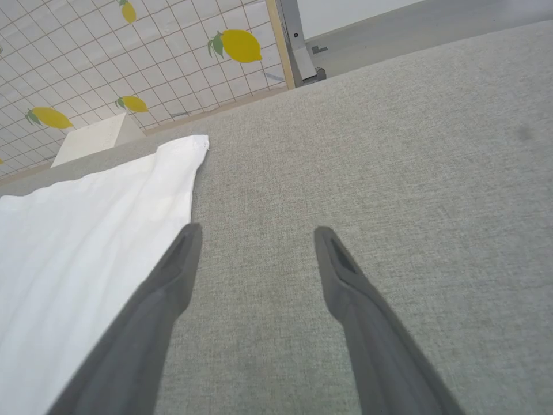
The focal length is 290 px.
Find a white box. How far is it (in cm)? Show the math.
Position in the image: (94, 138)
Edge pixels: (59, 149), (136, 124)
Size in the image = √((136 - 59)² + (149 - 124)²) = 81 px
Actual size ≈ 24.5 cm
Distance = focal length · actual size / size in the image = 290 · 24.5 / 81 = 87.7 cm
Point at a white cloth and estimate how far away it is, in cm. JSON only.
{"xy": [52, 260], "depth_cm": 22.0}
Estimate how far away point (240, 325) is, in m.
0.145
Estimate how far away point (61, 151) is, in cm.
83.1
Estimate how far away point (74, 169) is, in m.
0.311
